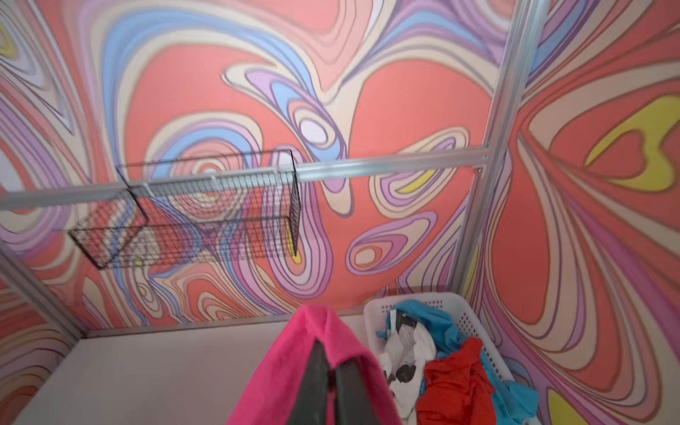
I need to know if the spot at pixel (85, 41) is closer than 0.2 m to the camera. nope
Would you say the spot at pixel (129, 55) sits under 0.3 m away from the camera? nope
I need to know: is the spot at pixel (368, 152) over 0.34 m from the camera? yep
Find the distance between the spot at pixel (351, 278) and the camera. ~0.718 m
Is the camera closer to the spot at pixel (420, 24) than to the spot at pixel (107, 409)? yep
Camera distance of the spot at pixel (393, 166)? ~0.512 m
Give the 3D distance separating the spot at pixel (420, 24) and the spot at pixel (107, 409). ~1.058 m
